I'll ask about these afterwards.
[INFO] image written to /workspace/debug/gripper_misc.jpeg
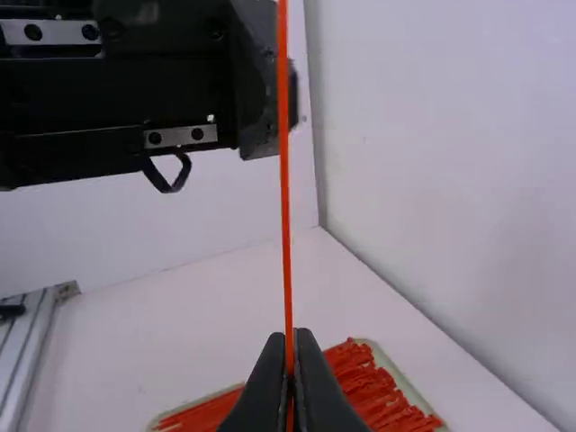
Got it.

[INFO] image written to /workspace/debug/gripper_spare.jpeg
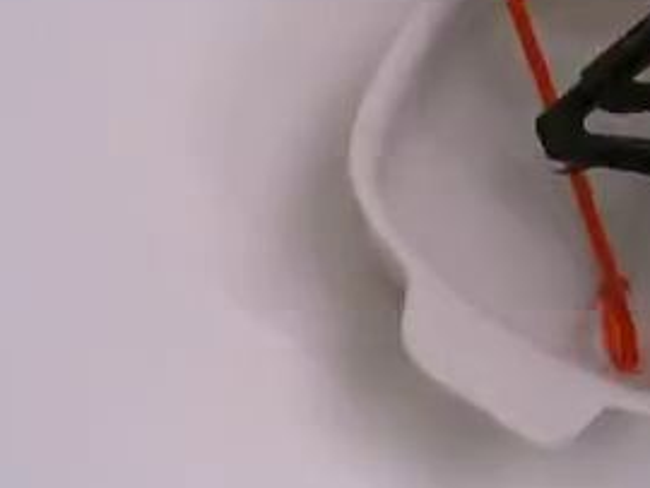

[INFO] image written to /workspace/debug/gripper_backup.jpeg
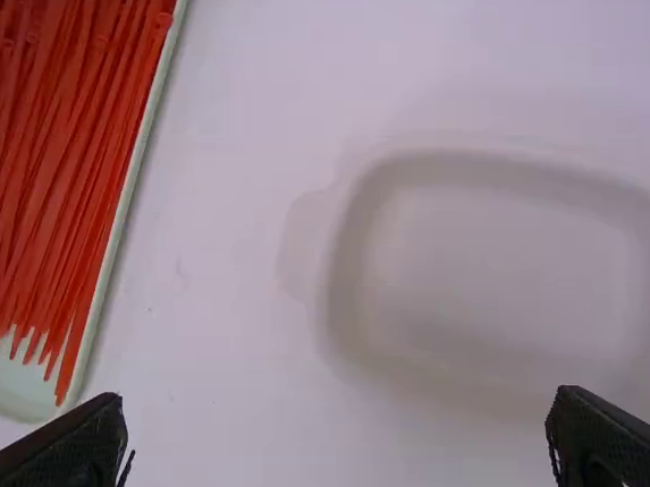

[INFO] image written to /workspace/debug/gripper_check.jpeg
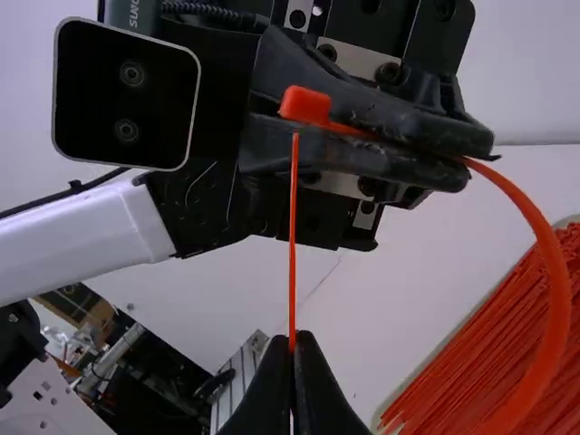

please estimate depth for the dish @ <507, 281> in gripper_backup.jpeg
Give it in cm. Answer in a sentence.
Looking through the camera, the dish @ <507, 281> in gripper_backup.jpeg is about 25.6 cm away.

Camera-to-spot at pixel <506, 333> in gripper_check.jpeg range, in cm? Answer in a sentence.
In camera coordinates, the spot at pixel <506, 333> in gripper_check.jpeg has a depth of 39.3 cm.

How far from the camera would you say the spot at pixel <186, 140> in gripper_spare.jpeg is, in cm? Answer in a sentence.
Looking through the camera, the spot at pixel <186, 140> in gripper_spare.jpeg is about 30.7 cm away.

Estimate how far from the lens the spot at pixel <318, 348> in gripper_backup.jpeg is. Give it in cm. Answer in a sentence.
The spot at pixel <318, 348> in gripper_backup.jpeg lies at roughly 27.6 cm from the camera.

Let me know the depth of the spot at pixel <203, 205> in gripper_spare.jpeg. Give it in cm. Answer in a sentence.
Seen from the camera, the spot at pixel <203, 205> in gripper_spare.jpeg lies at a depth of 29.7 cm.

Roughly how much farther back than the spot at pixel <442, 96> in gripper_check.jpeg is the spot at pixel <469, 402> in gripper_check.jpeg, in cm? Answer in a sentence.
Depth-wise, the spot at pixel <469, 402> in gripper_check.jpeg exceeds the spot at pixel <442, 96> in gripper_check.jpeg by 26.8 cm.

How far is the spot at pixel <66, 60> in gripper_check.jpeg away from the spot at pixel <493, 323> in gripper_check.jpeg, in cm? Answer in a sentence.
The segment joining the spot at pixel <66, 60> in gripper_check.jpeg and the spot at pixel <493, 323> in gripper_check.jpeg has a length of 46.5 cm.

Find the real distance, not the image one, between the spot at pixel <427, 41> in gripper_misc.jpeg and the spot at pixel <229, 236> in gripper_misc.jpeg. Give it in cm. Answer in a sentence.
The distance of the spot at pixel <427, 41> in gripper_misc.jpeg from the spot at pixel <229, 236> in gripper_misc.jpeg is about 60.0 cm.

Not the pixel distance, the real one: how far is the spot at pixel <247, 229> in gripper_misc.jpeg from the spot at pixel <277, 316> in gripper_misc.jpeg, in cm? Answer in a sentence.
Going straight from the spot at pixel <247, 229> in gripper_misc.jpeg to the spot at pixel <277, 316> in gripper_misc.jpeg covers 29.2 cm.

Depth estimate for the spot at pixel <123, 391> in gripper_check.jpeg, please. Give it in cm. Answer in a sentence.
The spot at pixel <123, 391> in gripper_check.jpeg has a depth from the camera of 193.0 cm.

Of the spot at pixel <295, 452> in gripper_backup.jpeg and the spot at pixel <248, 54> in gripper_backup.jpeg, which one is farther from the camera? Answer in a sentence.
Looking at the spot at pixel <248, 54> in gripper_backup.jpeg and the spot at pixel <295, 452> in gripper_backup.jpeg, the one further back is the spot at pixel <248, 54> in gripper_backup.jpeg.

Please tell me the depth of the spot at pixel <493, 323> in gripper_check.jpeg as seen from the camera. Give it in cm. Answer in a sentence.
The camera sees the spot at pixel <493, 323> in gripper_check.jpeg at a depth of 41.4 cm.

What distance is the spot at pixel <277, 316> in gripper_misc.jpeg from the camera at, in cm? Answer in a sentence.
The spot at pixel <277, 316> in gripper_misc.jpeg has a depth from the camera of 68.0 cm.

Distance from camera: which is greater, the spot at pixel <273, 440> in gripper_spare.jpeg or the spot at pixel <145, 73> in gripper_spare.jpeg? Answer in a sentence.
Between the spot at pixel <273, 440> in gripper_spare.jpeg and the spot at pixel <145, 73> in gripper_spare.jpeg, the greater distance from the camera belongs to the spot at pixel <145, 73> in gripper_spare.jpeg.

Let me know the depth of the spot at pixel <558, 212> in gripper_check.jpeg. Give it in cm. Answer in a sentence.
Seen from the camera, the spot at pixel <558, 212> in gripper_check.jpeg lies at a depth of 46.0 cm.

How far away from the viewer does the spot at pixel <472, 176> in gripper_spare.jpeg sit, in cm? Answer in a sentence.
The camera sees the spot at pixel <472, 176> in gripper_spare.jpeg at a depth of 33.5 cm.

